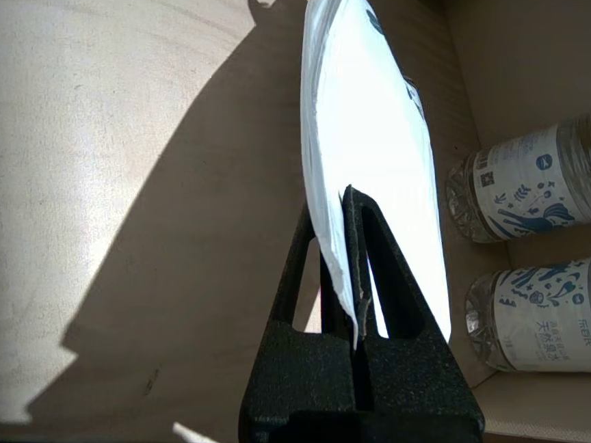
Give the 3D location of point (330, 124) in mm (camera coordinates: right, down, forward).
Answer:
(10, -27, 123)

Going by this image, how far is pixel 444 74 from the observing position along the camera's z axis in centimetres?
37.6

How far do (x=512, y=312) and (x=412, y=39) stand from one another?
223 mm

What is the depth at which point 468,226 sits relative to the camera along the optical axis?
321 millimetres

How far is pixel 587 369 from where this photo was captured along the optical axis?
0.842 ft

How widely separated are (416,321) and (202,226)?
126 mm

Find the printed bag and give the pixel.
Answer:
(366, 140)

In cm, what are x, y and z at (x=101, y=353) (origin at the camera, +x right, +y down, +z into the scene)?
(-6.8, 4.6, 15.6)

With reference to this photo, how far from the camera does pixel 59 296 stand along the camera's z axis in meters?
0.154

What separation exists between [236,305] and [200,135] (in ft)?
0.255

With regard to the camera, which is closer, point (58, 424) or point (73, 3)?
point (58, 424)

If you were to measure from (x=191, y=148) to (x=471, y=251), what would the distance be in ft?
0.762

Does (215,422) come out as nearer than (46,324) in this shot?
No

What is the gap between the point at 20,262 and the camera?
0.154 metres

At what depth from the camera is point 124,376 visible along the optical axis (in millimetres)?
159

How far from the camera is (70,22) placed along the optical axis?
0.575ft

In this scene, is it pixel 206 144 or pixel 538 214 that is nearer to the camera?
pixel 206 144

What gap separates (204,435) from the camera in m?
0.171
